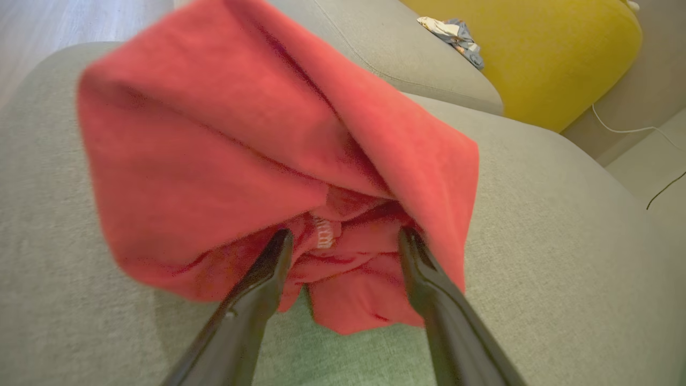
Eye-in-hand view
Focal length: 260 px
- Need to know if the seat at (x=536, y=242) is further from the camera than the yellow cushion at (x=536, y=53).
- no
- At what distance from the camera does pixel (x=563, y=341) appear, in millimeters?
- Depth: 196 mm.
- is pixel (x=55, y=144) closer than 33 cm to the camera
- yes
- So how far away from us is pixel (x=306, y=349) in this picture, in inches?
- Approximately 5.2 in.
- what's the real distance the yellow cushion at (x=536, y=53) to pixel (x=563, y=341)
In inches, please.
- Looks like 34.4 in.
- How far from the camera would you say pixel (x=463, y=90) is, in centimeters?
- Somewhere near 62.8 cm.
